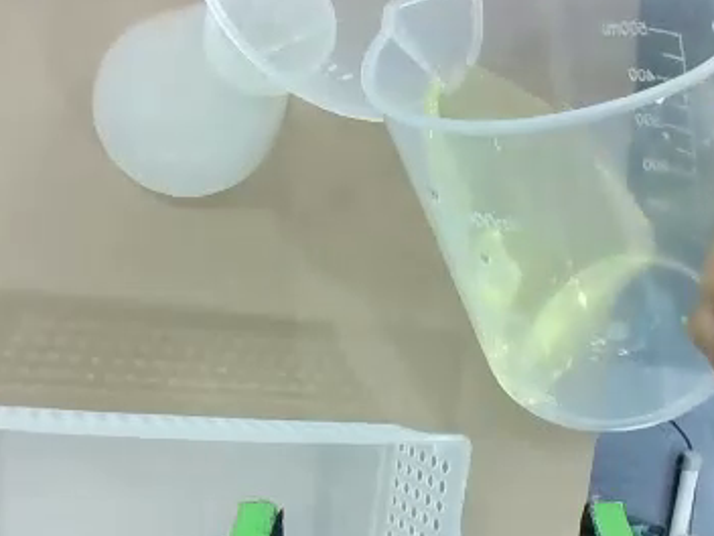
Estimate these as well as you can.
I want to know how far the point at (370, 283) is from the camera. I need it in cm.
The point at (370, 283) sits 45.2 cm from the camera.
I want to know how far the point at (418, 327) is from the camera. I need it in cm.
The point at (418, 327) sits 46.8 cm from the camera.
I want to know how far the point at (203, 421) is from the camera. I need it in cm.
The point at (203, 421) sits 38.6 cm from the camera.
I want to know how far the point at (23, 386) is from the camera. I need it in cm.
The point at (23, 386) sits 36.9 cm from the camera.
I want to know how far the point at (80, 11) is from the camera. I need it in cm.
The point at (80, 11) sits 37.6 cm from the camera.
